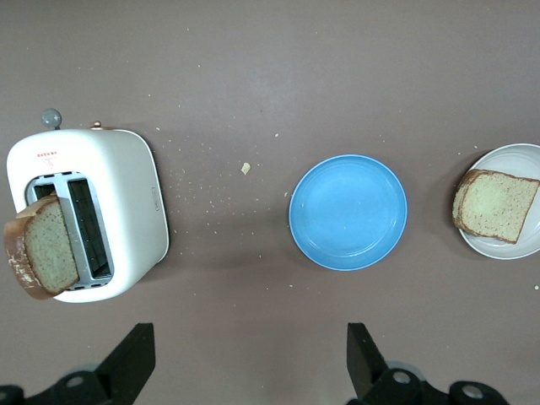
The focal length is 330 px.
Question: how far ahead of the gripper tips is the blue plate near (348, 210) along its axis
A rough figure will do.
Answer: 40 cm

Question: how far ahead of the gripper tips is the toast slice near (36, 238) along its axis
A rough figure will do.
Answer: 19 cm

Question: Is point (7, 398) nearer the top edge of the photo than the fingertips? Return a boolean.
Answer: false

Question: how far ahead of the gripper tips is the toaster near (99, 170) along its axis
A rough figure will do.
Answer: 24 cm

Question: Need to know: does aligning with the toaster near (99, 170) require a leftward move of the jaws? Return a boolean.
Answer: true

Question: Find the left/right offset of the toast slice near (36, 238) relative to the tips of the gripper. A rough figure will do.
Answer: left 25 cm

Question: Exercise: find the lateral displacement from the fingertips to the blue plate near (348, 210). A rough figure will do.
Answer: right 14 cm

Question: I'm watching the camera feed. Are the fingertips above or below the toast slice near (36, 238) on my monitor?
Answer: below

